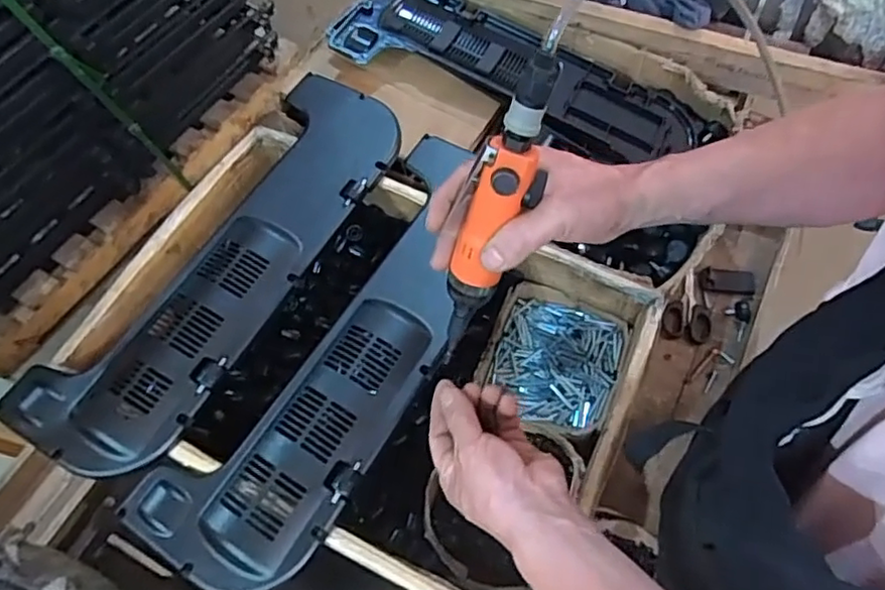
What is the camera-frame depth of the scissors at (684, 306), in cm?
88.3
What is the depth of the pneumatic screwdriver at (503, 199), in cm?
48.0
